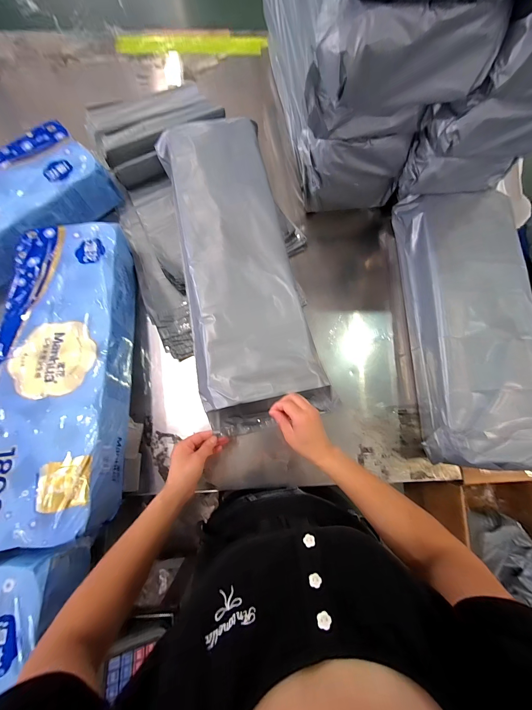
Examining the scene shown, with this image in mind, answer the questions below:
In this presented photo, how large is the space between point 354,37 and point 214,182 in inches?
14.07

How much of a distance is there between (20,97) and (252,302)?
1.027m

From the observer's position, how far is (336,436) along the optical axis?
0.596 metres

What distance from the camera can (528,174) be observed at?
1458mm

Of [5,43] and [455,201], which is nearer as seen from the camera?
[455,201]

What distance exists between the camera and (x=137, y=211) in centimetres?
71.3

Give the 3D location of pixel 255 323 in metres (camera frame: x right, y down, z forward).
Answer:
(-0.020, -0.061, 0.530)

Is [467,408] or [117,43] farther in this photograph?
[117,43]

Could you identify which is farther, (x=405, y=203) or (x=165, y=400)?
(x=405, y=203)

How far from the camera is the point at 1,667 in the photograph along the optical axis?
1.062ft

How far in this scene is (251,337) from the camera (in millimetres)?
522

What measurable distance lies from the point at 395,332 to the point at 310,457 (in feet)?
1.372

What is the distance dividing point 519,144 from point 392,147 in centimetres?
23.8

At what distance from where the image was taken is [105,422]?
18.42 inches

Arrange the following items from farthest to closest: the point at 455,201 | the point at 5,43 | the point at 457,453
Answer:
the point at 5,43, the point at 455,201, the point at 457,453

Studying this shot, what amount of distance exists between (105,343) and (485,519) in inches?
36.22

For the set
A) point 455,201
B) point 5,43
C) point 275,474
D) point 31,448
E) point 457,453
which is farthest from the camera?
point 5,43

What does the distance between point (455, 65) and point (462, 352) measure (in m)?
0.435

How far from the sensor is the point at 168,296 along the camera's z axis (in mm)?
654

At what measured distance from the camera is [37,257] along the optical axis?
1.857ft

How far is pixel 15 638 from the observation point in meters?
0.331

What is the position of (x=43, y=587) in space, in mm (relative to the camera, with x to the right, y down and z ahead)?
(-281, 293, 348)

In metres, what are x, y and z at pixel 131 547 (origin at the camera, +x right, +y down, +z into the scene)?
(-0.177, 0.254, 0.364)
